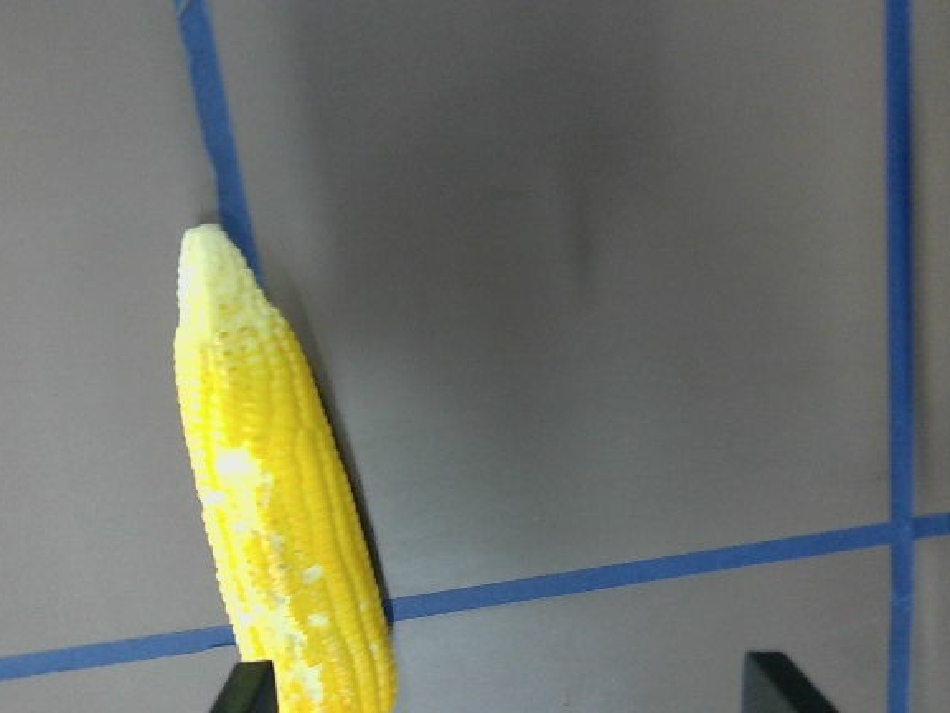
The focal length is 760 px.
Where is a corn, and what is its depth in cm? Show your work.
Pixel: (296, 573)
Endpoints: (204, 507), (342, 468)
Span in the image = sqrt((342 - 204)^2 + (507 - 468)^2) = 143 px
Actual span: about 4.6 cm
Distance = focal length * actual span / span in the image = 760 * 4.6 / 143 = 24.4 cm
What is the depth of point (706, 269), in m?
0.282
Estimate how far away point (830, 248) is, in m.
0.283
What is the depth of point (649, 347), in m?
0.288
